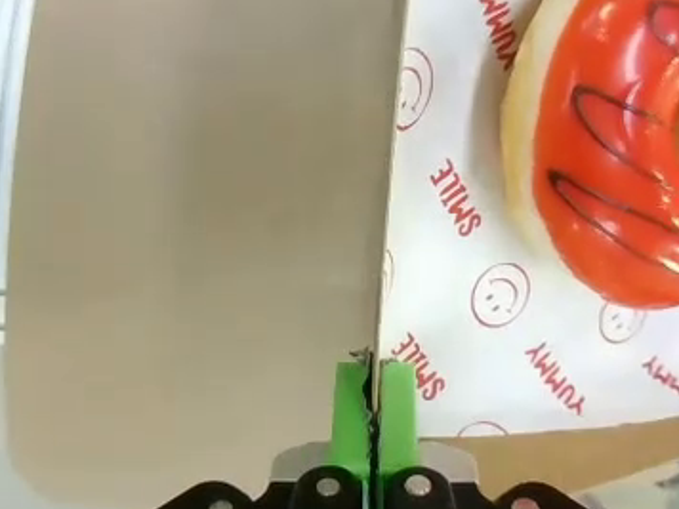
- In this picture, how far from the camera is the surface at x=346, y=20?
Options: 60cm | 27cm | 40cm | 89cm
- 40cm
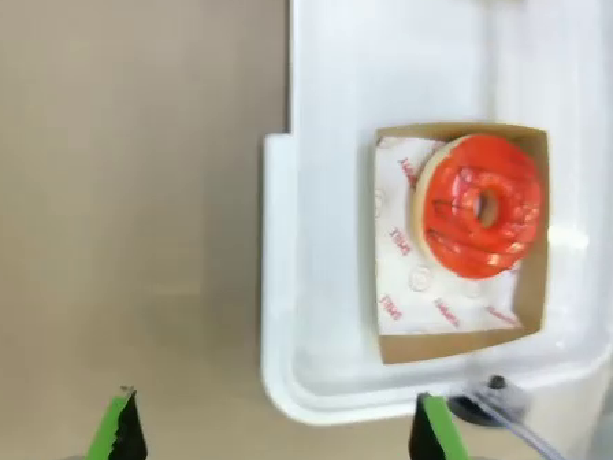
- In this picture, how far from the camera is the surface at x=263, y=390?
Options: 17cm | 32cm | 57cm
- 32cm
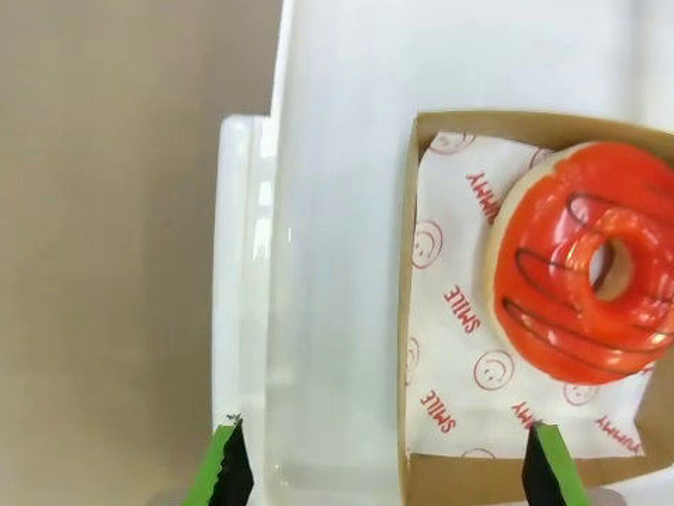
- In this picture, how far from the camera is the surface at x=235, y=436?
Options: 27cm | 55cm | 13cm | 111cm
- 13cm
